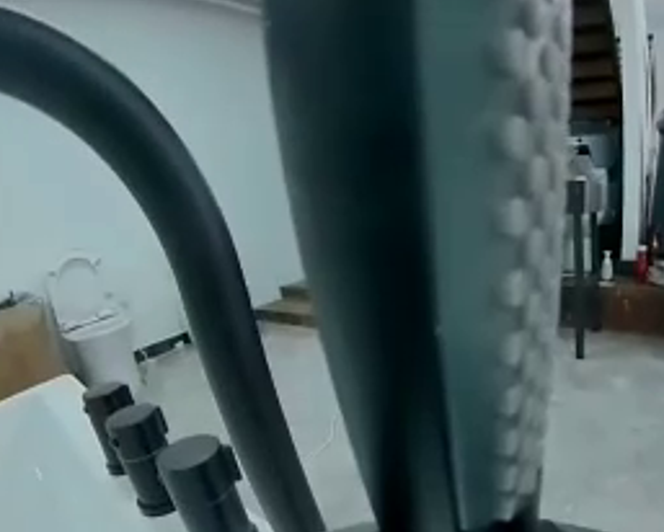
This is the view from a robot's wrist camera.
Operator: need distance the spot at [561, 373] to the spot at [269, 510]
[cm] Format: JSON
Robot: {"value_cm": 173}
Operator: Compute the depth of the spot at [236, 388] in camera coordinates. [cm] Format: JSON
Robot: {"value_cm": 15}
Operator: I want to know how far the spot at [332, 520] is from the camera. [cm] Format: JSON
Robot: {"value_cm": 100}
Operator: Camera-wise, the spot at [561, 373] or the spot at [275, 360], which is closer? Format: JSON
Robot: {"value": "spot at [561, 373]"}
